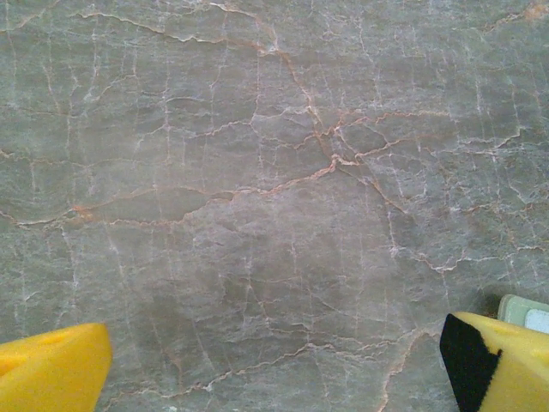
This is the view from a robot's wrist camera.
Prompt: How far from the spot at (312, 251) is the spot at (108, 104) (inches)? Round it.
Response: around 5 in

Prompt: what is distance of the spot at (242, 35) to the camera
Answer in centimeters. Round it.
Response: around 17 cm

